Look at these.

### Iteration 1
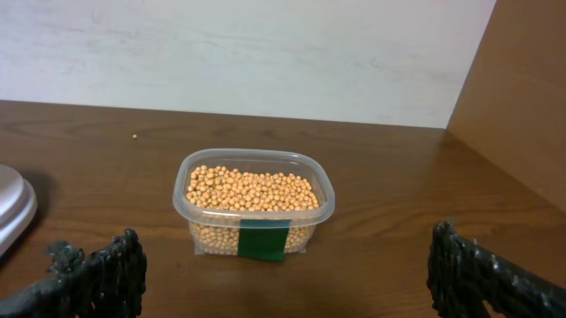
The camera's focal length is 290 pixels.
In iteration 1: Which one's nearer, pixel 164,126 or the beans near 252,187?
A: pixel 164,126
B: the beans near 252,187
B
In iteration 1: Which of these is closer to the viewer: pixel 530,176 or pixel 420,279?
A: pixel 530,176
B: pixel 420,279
B

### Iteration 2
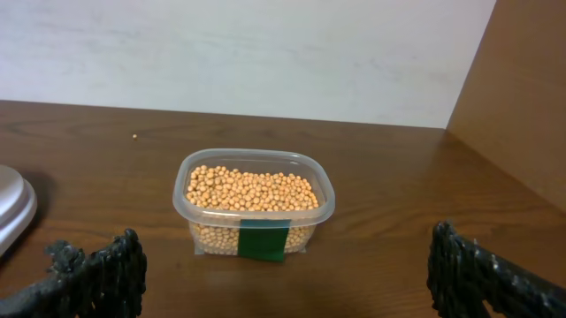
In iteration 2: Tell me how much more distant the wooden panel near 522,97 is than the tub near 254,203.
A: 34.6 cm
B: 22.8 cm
B
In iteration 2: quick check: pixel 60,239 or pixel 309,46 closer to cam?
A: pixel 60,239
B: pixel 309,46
A
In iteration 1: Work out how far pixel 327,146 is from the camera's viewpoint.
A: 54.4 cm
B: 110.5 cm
A
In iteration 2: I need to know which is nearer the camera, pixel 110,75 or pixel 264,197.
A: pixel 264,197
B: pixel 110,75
A
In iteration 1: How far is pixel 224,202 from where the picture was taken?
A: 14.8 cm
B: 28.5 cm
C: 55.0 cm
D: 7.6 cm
B
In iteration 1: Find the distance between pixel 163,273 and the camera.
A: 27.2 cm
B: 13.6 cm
A
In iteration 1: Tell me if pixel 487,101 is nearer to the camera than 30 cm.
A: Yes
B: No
B
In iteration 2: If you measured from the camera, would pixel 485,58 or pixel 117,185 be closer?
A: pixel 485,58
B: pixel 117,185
B
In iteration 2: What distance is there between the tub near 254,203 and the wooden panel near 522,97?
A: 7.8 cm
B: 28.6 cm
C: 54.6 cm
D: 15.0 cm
C
